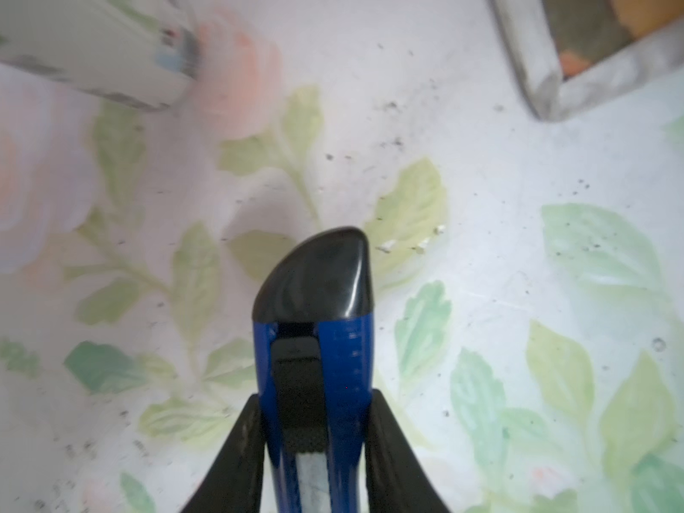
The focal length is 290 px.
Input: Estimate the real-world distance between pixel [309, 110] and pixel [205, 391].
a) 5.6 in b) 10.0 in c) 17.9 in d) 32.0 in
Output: a
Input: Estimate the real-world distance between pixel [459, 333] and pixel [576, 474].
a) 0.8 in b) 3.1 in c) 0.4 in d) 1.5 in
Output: b
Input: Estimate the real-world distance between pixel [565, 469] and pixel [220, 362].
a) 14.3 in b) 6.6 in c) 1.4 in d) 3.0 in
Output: b
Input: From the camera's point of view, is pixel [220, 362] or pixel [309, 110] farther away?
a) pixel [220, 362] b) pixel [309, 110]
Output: a
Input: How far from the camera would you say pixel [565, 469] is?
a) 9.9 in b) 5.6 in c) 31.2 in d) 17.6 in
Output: b
